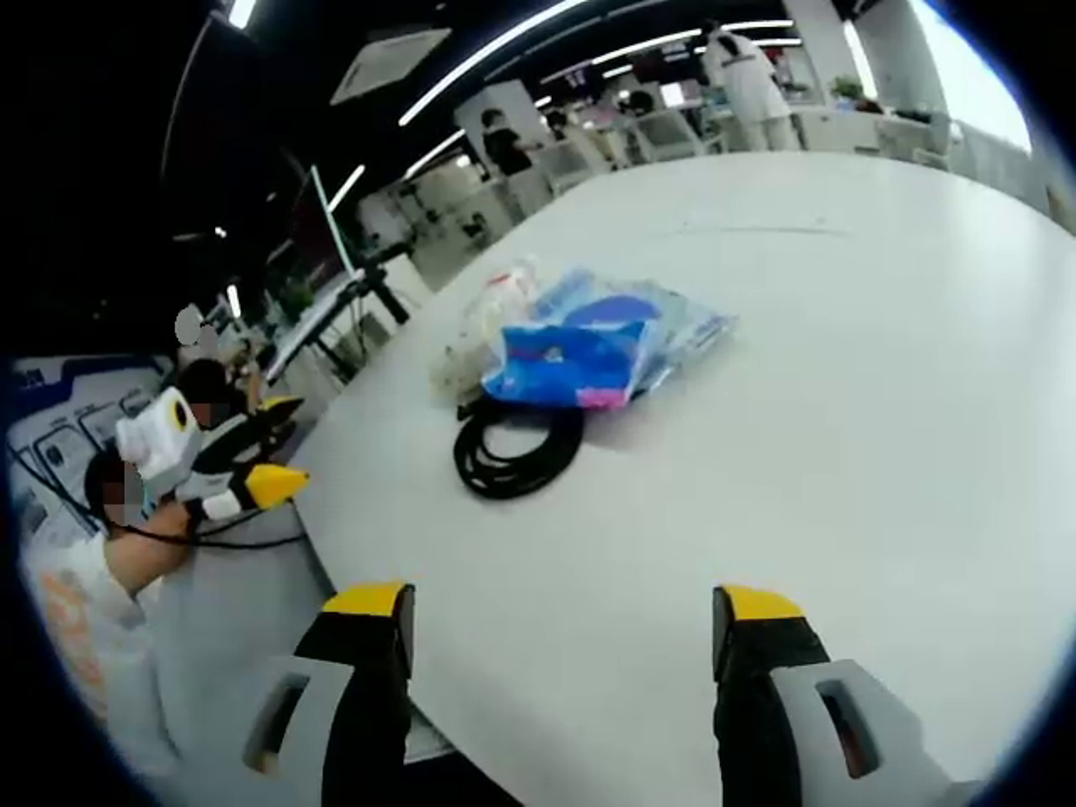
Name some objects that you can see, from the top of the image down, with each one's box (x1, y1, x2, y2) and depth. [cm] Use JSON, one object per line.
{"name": "white office chair", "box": [634, 109, 706, 161], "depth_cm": 188.5}
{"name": "white office chair", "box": [531, 138, 609, 195], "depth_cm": 230.1}
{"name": "clear plastic bag", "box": [430, 259, 540, 402], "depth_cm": 38.5}
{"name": "blue plastic package", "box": [483, 269, 731, 409], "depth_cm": 26.3}
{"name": "coiled black cable", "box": [454, 397, 585, 499], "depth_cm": 24.8}

